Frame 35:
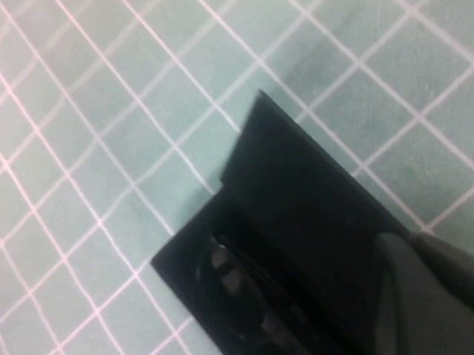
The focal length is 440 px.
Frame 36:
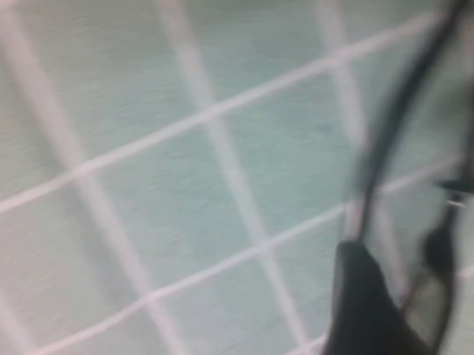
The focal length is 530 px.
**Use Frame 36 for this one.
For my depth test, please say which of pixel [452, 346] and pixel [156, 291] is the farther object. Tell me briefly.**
Pixel [452, 346] is the farther one.

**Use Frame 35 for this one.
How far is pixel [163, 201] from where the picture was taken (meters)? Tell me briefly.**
It's roughly 0.302 m from the lens.

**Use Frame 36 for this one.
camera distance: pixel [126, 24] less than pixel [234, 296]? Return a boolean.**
True

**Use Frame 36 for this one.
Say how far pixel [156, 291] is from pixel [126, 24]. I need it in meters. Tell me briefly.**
Approximately 0.082 m.

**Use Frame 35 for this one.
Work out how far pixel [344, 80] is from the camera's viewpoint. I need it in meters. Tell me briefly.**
Maybe 0.268 m.

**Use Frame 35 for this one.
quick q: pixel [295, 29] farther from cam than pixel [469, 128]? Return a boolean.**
True

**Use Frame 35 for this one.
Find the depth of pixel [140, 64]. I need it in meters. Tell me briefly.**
I'd say 0.325 m.

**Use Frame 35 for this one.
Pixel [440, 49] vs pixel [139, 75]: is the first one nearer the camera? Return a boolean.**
True

